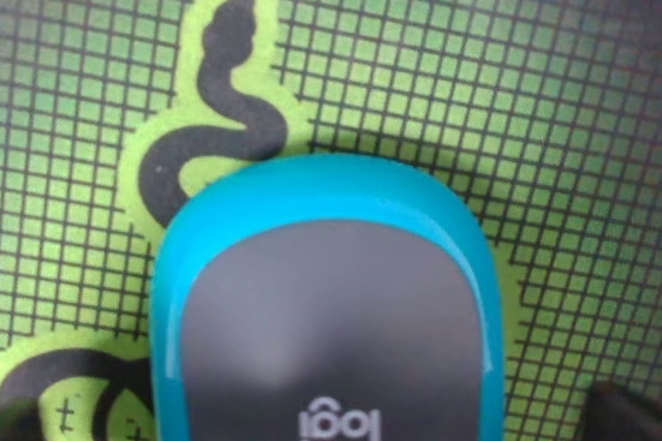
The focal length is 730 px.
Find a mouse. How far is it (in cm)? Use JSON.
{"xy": [326, 370], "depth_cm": 9.8}
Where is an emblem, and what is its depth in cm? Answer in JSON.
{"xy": [230, 106], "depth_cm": 12.2}
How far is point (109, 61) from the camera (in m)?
0.120
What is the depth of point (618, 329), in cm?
13.6
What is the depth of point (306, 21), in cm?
11.9
